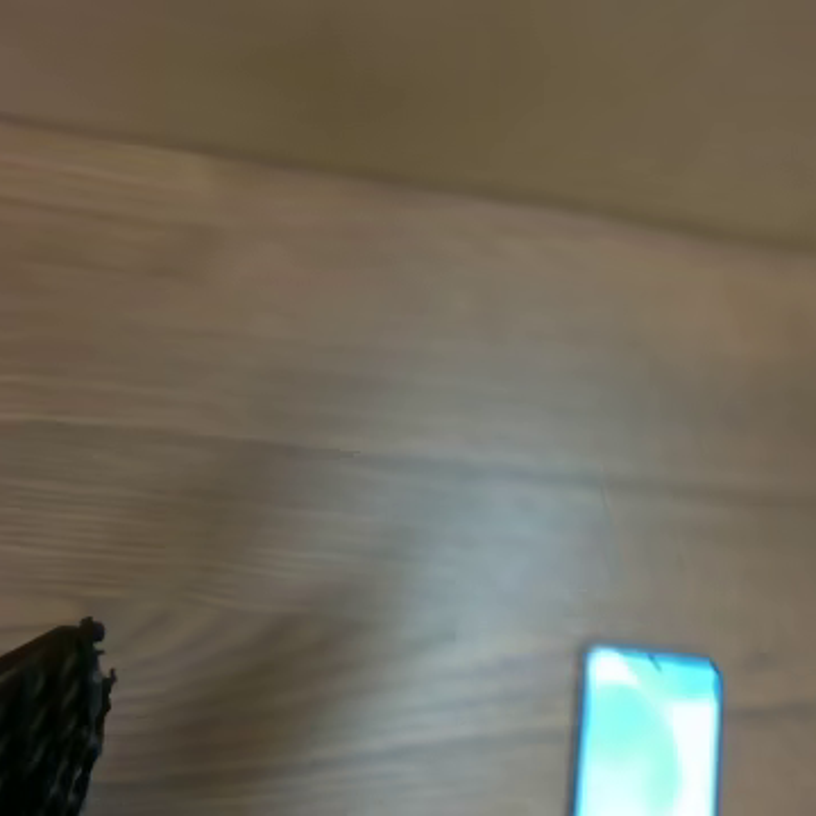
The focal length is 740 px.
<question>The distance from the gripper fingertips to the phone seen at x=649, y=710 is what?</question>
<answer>~33cm</answer>
